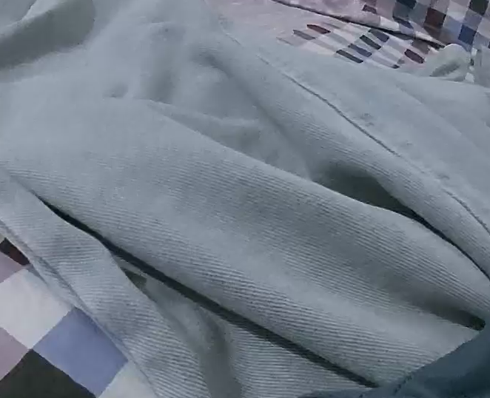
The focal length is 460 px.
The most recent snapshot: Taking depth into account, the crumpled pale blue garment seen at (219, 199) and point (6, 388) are 8.2 cm apart.
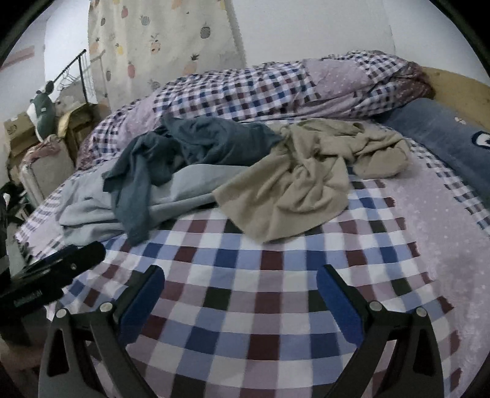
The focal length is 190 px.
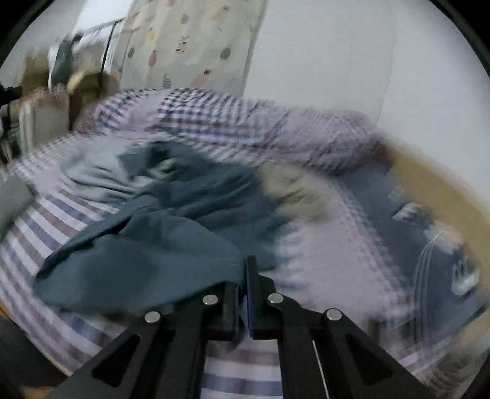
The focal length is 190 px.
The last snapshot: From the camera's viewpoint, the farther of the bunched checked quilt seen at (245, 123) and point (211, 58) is point (211, 58).
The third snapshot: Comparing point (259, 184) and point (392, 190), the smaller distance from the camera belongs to point (259, 184).
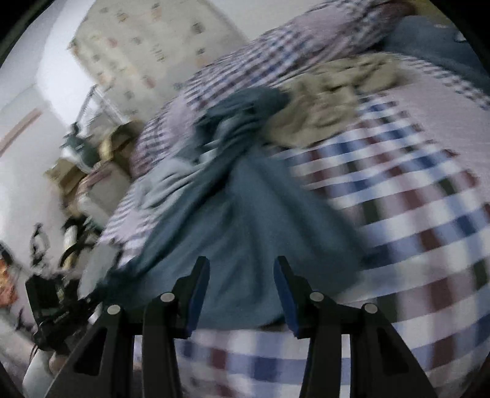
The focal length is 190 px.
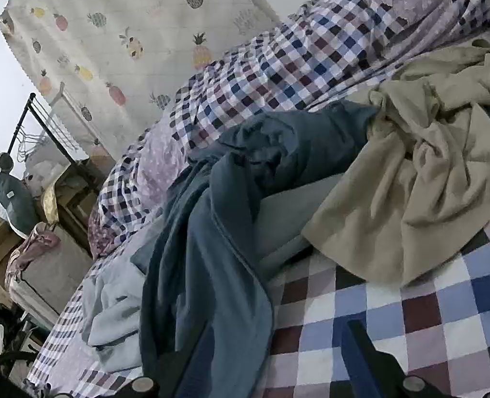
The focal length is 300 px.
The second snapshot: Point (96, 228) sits 24.6 cm from the camera.
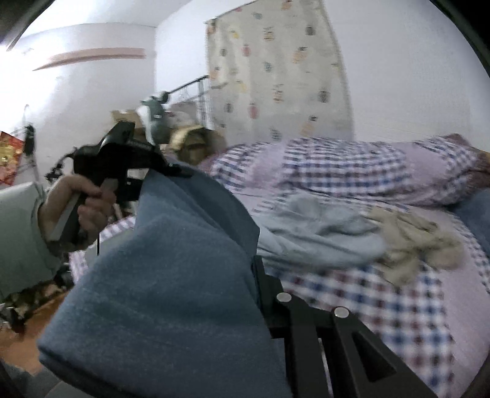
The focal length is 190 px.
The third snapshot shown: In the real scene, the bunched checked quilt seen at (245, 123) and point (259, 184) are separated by 46.5 cm, point to point.
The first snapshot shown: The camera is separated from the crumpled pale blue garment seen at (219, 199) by 13.8 cm.
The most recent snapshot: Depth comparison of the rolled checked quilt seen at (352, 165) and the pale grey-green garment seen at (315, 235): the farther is the rolled checked quilt.
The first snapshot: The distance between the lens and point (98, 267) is 12.8 cm.
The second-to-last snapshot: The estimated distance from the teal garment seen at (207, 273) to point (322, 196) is 12.5 cm.
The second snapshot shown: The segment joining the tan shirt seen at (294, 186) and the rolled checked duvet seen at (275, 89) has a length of 53.2 cm.
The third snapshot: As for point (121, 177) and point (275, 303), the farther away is point (121, 177).
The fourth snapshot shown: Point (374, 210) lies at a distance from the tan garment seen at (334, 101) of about 27.1 cm.
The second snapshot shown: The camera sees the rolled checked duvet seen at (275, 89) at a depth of 57.3 cm.
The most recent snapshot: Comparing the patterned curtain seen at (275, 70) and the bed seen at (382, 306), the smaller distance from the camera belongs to the bed.
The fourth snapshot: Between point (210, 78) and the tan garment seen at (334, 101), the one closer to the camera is the tan garment seen at (334, 101).
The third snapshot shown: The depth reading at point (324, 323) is 6.2 cm.
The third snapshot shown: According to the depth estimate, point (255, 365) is 19.0 cm from the camera.
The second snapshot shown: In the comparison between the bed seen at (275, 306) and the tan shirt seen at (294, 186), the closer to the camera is the bed.
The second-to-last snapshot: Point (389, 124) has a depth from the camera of 28.1 cm.
